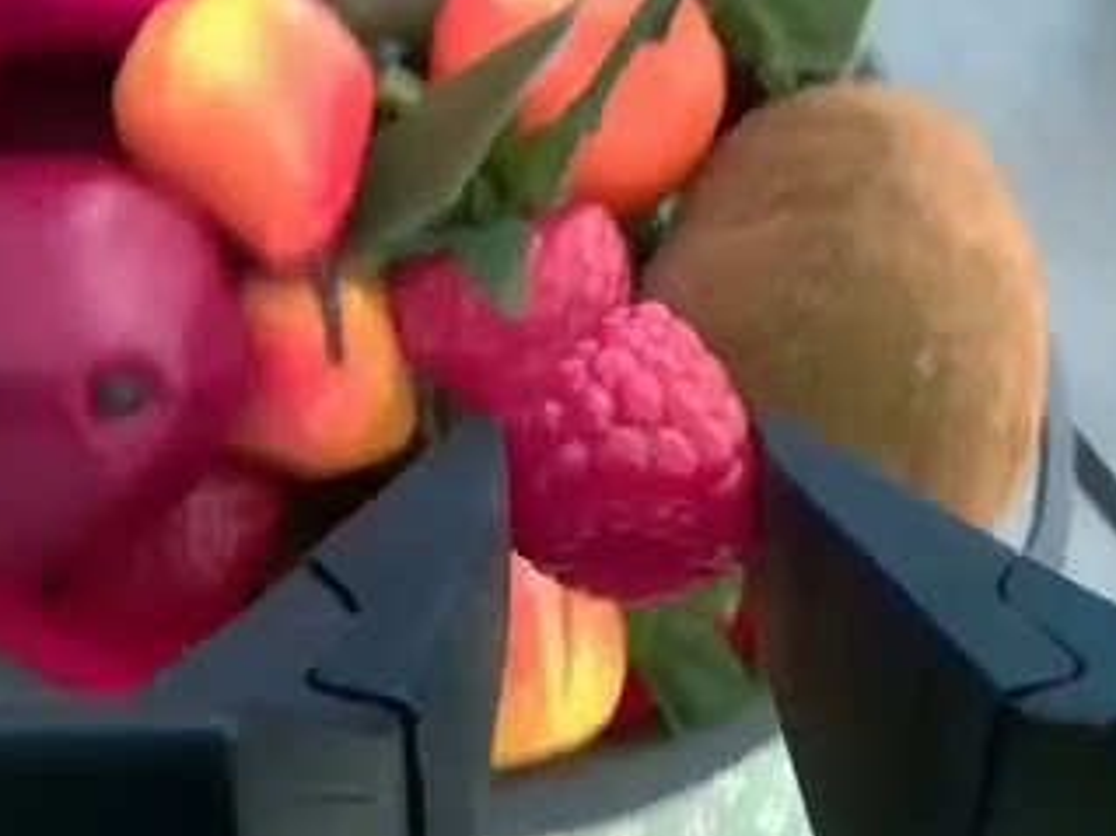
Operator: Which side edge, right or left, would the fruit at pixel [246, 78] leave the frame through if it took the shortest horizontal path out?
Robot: Left.
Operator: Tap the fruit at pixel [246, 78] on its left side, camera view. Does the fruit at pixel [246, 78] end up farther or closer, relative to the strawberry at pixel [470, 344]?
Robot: Closer.
